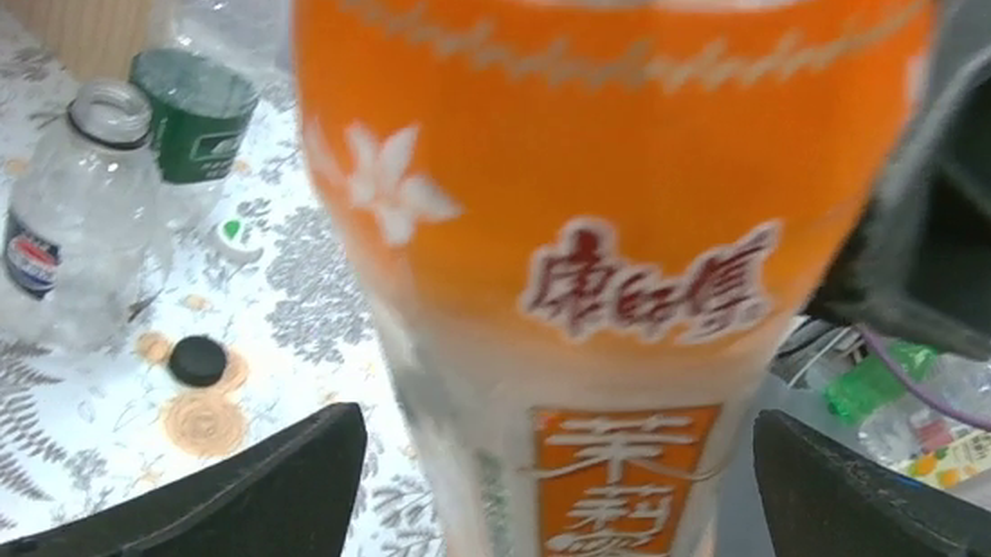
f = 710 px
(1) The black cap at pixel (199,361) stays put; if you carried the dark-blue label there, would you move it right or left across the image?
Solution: right
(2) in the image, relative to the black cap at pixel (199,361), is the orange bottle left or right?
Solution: right
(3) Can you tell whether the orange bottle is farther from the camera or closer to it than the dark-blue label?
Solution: closer
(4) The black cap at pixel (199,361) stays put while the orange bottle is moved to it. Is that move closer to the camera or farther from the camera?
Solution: farther
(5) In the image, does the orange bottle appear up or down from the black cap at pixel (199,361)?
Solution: up
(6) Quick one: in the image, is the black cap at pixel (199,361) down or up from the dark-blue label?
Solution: down
